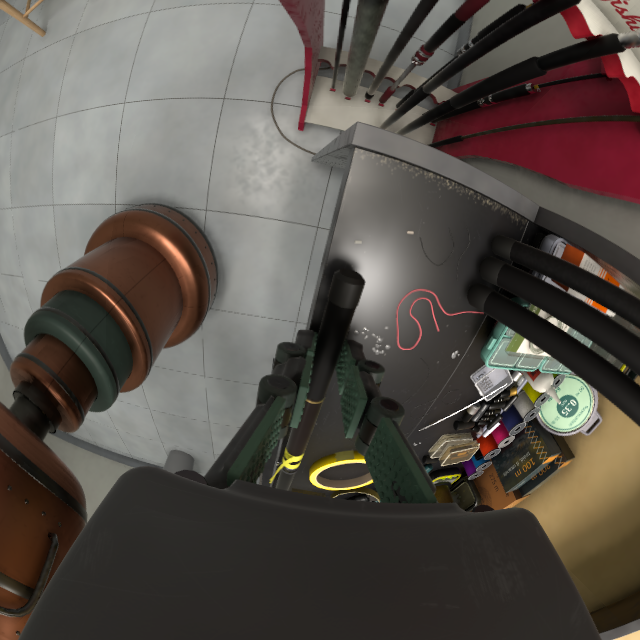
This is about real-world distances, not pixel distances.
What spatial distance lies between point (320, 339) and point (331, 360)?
1.7cm

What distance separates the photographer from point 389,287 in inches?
6.85

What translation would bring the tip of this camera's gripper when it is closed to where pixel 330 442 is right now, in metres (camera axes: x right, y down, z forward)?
(0.007, 0.101, 0.099)

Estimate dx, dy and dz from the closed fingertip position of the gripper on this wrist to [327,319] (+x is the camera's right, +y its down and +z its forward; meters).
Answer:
(0.000, -0.028, -0.004)

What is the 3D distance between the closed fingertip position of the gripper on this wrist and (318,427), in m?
0.11

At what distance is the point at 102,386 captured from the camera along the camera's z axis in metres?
0.44

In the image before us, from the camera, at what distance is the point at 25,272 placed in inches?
31.82

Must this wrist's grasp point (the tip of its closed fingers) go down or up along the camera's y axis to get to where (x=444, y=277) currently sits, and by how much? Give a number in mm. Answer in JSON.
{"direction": "up", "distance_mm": 56}

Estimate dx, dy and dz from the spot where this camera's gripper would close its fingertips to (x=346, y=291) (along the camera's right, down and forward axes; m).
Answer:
(0.010, -0.043, -0.018)

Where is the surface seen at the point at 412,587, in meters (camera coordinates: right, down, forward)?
(0.014, 0.040, 0.025)

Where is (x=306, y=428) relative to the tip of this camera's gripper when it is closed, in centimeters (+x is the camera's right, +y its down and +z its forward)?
(-1.5, 6.3, 4.7)

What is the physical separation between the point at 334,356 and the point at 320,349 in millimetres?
10

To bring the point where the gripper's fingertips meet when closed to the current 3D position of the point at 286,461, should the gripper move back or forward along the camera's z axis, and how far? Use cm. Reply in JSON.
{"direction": "forward", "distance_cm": 6.8}

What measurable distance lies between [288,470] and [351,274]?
21.7cm

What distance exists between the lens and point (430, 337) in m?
0.20

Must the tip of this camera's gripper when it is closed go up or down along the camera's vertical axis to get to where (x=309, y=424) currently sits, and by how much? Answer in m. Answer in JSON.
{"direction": "down", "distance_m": 0.058}

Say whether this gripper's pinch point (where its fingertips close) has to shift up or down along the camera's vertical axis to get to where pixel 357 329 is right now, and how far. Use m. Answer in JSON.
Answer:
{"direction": "up", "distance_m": 0.021}

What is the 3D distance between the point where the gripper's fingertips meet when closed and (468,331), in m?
0.12

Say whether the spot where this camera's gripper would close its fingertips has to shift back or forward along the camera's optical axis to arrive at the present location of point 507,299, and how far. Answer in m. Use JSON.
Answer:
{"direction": "back", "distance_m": 0.021}

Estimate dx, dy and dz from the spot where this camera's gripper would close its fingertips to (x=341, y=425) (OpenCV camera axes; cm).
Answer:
(1.7, 7.5, 8.3)
